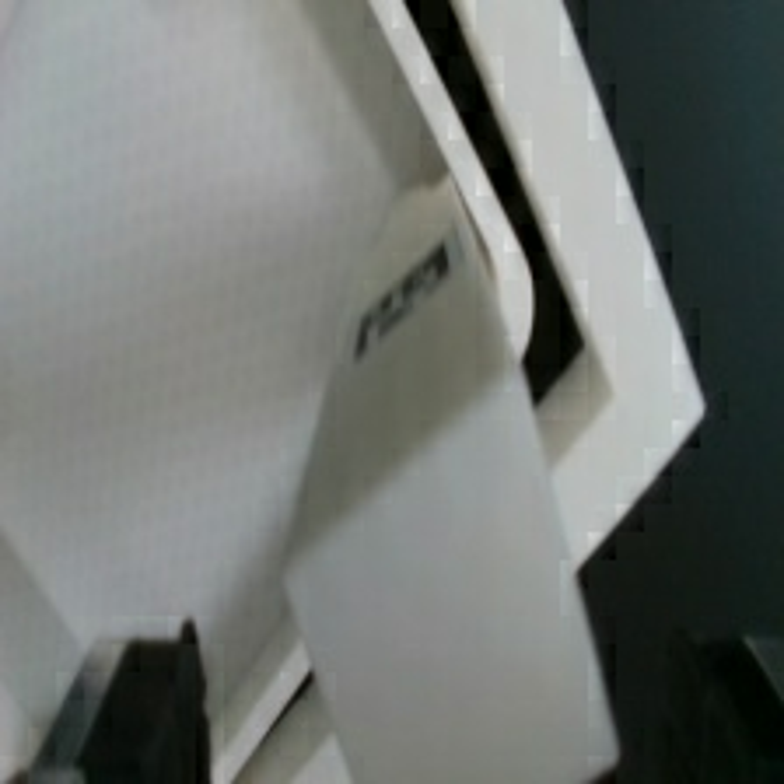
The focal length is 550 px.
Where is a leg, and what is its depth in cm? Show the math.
Location: (421, 526)
Opposite edges: (297, 533), (545, 471)
Apparent size = √((545 - 297)² + (533 - 471)²) = 256 px
Real size ≈ 3.0 cm
Depth = focal length × real size / apparent size = 550 × 3.0 / 256 = 6.4 cm
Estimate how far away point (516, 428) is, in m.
0.060
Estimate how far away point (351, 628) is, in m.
0.065
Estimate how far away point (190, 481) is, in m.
0.203
